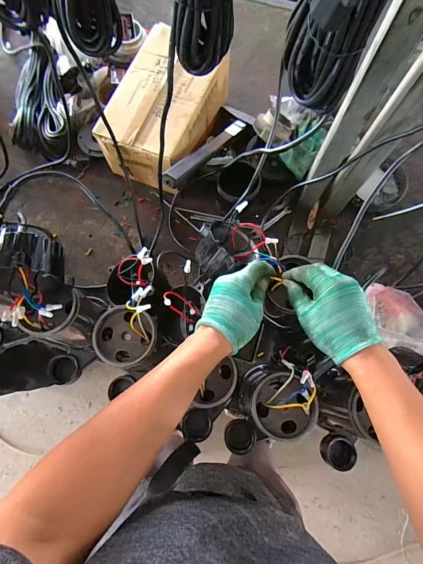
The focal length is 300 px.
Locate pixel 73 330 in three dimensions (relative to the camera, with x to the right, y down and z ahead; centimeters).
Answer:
(-23.3, 8.3, 50.5)

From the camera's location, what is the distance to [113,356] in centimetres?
44.6

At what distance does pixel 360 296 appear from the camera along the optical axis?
360mm

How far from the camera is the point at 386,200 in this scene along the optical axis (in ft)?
2.25

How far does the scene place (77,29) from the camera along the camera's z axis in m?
0.36

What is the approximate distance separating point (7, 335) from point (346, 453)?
0.67 meters

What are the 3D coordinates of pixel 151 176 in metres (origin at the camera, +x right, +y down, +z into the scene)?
(-0.131, -0.231, 0.654)

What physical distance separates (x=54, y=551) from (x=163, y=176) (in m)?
0.52

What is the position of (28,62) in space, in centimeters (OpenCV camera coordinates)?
(-46.5, -55.7, 76.2)

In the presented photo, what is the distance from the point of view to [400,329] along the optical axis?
22.65 inches

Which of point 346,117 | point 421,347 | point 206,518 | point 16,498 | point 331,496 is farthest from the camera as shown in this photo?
point 331,496

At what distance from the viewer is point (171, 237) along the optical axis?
0.68 m

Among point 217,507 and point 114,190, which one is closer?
point 217,507

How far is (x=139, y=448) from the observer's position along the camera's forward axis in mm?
302

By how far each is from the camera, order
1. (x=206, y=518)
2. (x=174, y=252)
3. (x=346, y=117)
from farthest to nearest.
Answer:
1. (x=174, y=252)
2. (x=346, y=117)
3. (x=206, y=518)

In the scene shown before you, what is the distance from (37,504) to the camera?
9.90 inches

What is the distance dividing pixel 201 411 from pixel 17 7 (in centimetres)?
67.2

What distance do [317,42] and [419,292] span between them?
0.54 meters

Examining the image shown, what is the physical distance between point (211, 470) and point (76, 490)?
230mm

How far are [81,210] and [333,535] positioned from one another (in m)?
1.49

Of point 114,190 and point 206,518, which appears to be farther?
point 114,190

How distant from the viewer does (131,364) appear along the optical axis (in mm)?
426

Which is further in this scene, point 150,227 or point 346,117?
point 150,227
